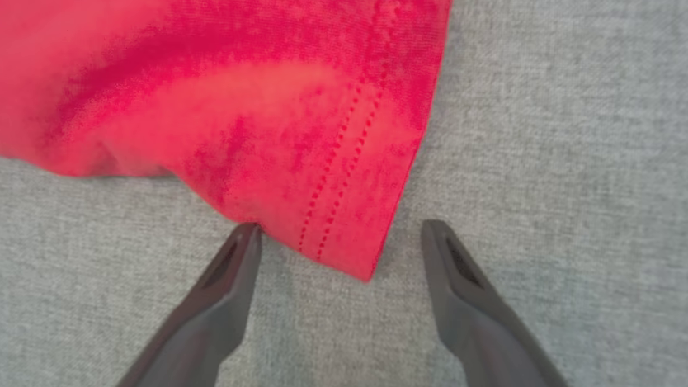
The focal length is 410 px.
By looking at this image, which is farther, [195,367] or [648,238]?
[648,238]

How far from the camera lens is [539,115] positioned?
0.314 ft

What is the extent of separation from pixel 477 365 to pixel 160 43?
10.5 centimetres

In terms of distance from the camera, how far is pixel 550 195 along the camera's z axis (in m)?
0.094

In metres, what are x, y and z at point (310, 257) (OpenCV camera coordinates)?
(-0.008, 0.016, 0.101)

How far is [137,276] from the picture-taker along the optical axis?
0.367 feet

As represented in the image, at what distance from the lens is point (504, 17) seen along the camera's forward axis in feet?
0.325

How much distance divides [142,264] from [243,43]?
0.067 m

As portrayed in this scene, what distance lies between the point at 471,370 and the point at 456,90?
63mm

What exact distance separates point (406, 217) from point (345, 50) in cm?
4.3

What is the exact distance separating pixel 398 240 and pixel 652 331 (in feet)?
0.190

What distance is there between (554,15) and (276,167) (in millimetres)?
76

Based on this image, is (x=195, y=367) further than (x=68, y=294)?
No

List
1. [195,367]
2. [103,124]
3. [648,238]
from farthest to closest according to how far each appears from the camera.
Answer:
[103,124] → [648,238] → [195,367]

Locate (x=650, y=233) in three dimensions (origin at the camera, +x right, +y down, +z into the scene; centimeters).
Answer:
(6.7, 0.9, 9.0)

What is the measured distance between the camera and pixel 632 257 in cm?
9.0

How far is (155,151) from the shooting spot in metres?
0.104

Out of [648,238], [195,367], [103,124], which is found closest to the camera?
[195,367]

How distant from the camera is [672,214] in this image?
0.294 ft

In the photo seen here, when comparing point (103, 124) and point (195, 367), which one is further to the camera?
point (103, 124)

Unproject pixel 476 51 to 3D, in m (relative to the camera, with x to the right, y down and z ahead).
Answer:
(0.032, -0.034, 0.099)

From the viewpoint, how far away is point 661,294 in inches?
3.51

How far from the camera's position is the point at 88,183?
0.378 feet
